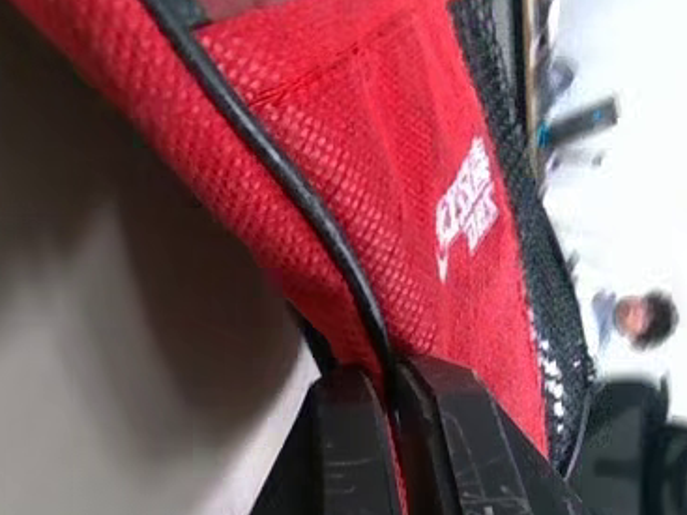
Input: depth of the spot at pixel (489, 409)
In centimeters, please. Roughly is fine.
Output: Depth: 8 cm.
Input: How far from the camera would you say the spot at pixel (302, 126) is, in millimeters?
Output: That's 81 mm.
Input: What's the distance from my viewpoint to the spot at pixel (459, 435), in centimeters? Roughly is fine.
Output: 7 cm, roughly.
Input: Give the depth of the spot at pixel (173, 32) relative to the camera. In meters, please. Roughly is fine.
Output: Estimated at 0.07 m.
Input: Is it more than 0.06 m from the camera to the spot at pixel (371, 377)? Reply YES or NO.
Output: YES
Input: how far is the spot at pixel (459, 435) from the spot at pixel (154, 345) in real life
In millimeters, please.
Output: 79 mm
